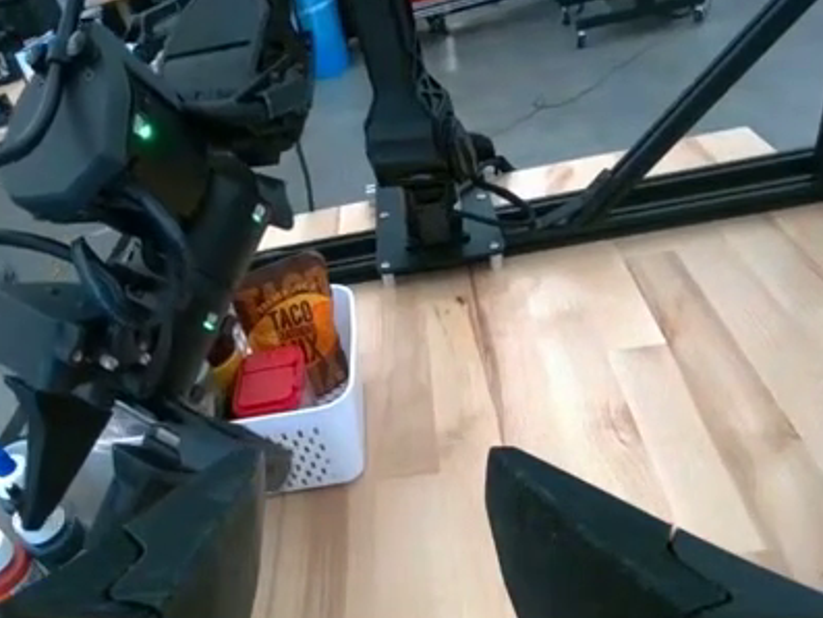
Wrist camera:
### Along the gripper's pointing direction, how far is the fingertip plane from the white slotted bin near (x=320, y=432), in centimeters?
31.1 centimeters.

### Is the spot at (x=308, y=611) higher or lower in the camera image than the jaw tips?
Lower.

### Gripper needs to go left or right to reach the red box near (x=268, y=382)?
Left.

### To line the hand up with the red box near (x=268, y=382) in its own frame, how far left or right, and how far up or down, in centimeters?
4.6 centimeters left, 11.6 centimeters down.

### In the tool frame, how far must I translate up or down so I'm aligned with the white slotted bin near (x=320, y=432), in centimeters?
14.1 centimeters down.

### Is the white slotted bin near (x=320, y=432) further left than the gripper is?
Yes.

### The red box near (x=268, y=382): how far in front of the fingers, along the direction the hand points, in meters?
0.338 meters.

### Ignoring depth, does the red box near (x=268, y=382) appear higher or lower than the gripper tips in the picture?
Higher.

